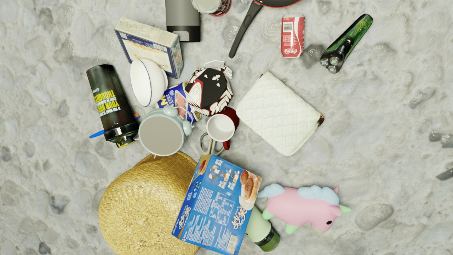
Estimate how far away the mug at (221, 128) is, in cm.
85.0
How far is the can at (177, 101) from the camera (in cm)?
87.1
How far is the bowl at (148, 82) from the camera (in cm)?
80.9
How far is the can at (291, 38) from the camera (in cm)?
76.7
